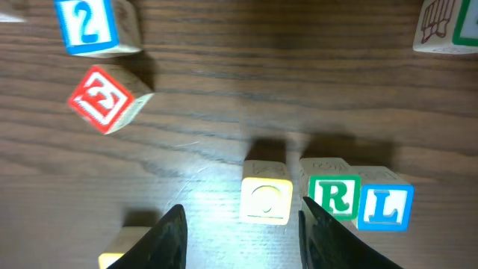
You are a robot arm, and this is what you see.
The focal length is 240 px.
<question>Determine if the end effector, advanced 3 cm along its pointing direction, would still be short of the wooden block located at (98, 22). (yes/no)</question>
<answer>Yes</answer>
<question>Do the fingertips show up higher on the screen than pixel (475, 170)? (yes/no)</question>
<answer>No</answer>
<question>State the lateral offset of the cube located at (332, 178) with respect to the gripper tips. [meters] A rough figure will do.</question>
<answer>Right by 0.06 m</answer>
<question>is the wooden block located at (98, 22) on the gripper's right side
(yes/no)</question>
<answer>No</answer>
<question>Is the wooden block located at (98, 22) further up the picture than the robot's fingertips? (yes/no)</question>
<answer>Yes</answer>
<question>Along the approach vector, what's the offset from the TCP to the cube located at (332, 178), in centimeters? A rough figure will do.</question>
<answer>4 cm</answer>
